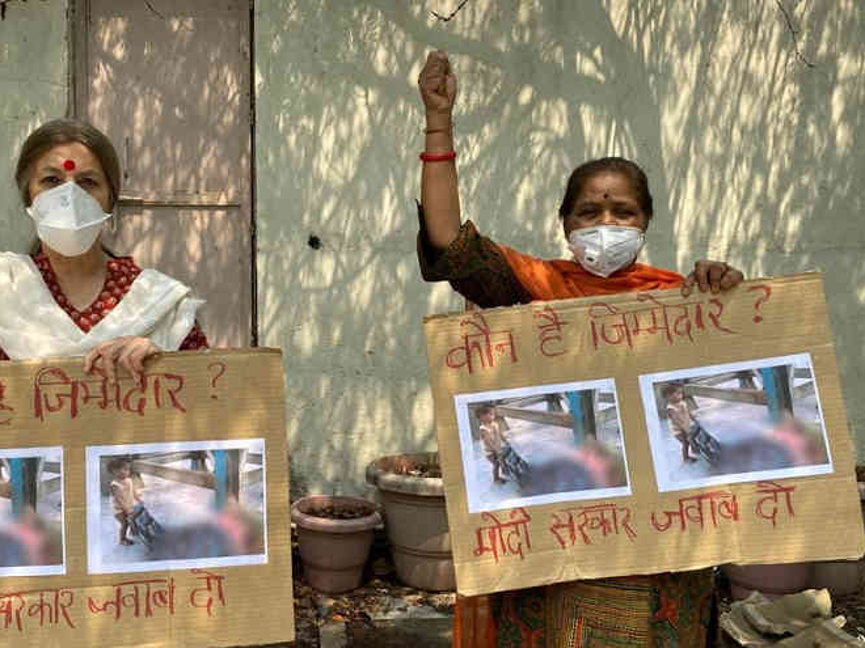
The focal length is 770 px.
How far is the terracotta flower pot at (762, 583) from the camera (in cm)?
335.9
